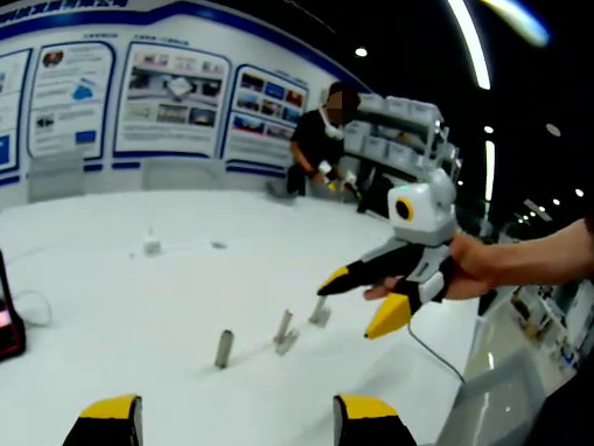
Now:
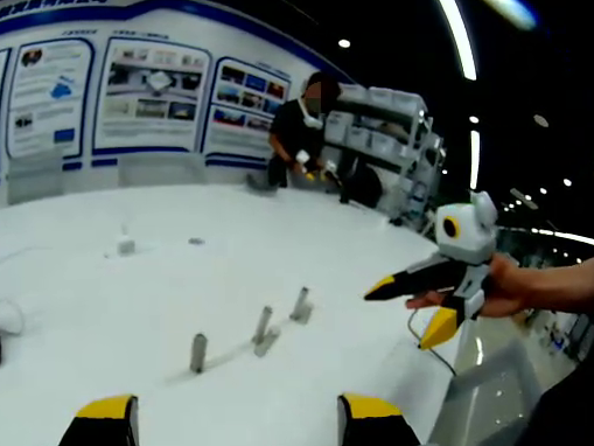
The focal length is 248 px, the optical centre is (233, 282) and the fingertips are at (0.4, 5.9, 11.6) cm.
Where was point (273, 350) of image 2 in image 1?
[293, 350]
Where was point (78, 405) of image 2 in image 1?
[86, 404]
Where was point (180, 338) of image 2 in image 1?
[204, 335]
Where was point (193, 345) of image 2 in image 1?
[219, 341]
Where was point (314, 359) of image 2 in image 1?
[330, 360]
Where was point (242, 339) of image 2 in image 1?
[264, 338]
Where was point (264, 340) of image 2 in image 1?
[284, 340]
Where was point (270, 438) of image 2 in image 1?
[287, 433]
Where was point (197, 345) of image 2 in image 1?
[224, 341]
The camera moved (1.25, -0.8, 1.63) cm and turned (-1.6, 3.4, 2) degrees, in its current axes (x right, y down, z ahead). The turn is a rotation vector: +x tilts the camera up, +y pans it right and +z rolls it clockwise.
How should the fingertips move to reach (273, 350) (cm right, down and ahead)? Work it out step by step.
Match in image 1: (293, 350)
Lens distortion: too large to triangulate
Depth ≈ 32.9 cm
Right of the camera ≈ 5.5 cm
Down from the camera ≈ 9.3 cm
From the fingertips = (right, down, depth) - fingertips = (5.5, 9.3, 32.9) - (0.4, 5.9, 11.6) = (5.1, 3.4, 21.3) cm
Between the fingers? no
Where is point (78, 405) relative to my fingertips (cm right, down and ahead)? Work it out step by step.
Match in image 1: (86, 404)
Lens distortion: too large to triangulate
Depth ≈ 20.3 cm
Right of the camera ≈ -16.6 cm
Down from the camera ≈ 13.2 cm
From the fingertips = (right, down, depth) - fingertips = (-16.6, 13.2, 20.3) - (0.4, 5.9, 11.6) = (-17.0, 7.3, 8.7) cm
Between the fingers? no
